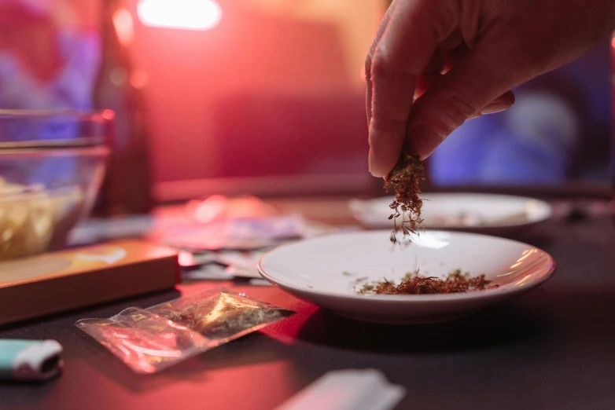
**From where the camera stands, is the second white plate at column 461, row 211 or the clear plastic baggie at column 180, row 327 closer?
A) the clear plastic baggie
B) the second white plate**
A

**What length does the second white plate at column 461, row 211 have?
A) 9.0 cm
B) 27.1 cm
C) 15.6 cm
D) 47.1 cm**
C

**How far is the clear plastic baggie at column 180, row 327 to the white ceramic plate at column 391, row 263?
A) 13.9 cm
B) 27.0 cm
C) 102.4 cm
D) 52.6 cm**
A

